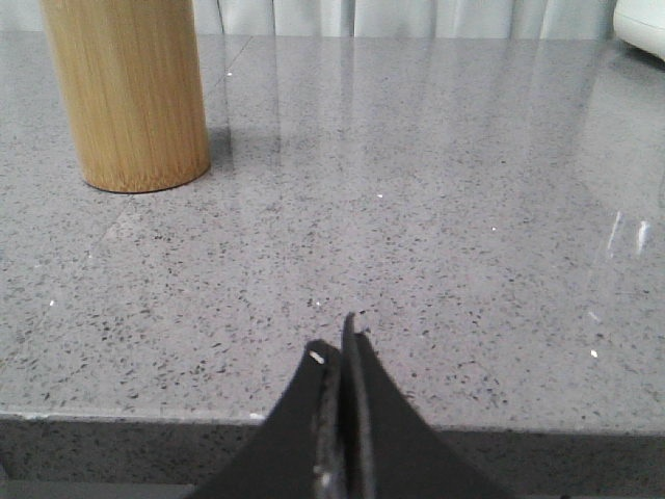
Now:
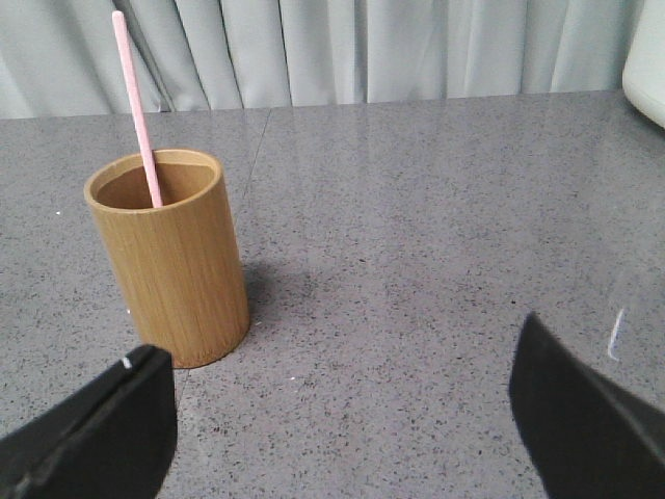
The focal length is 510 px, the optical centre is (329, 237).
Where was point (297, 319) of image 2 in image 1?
[264, 166]
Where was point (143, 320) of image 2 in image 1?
[82, 119]
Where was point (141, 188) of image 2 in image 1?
out of view
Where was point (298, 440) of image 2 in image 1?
[255, 248]
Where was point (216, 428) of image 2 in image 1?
[158, 237]
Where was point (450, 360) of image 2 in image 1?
[433, 198]
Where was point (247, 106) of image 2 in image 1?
[228, 32]
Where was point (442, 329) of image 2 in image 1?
[424, 177]
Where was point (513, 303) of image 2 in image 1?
[503, 162]
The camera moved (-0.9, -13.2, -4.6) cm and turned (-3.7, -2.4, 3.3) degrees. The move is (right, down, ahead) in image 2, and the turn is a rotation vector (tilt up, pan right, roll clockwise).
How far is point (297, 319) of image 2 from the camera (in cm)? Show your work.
In image 1: (264, 166)
Lens distortion: small
Corrected for the turn = (264, 166) rotated by (3.7, 2.4, -3.3) degrees = (280, 136)
Shift in y = 136 - 319 = -183 px
Pixels from centre = 136 - 237 = -101 px
Depth = (focal length * move down - pixels from centre * move ahead) / shift = (510 * (-13.2) - (-101) * (-4.6)) / (-183) = (-6732 - 464.6) / (-183) = -7196.6 / (-183) = 39.3 cm
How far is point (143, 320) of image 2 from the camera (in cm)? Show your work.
In image 1: (82, 119)
Lens distortion: small
Corrected for the turn = (82, 119) rotated by (3.7, 2.4, -3.3) degrees = (97, 100)
Shift in y = 100 - 320 = -220 px
Pixels from centre = 100 - 237 = -137 px
Depth = (focal length * move down - pixels from centre * move ahead) / shift = (510 * (-13.2) - (-137) * (-4.6)) / (-220) = (-6732 - 630.2) / (-220) = -7362.2 / (-220) = 33.5 cm
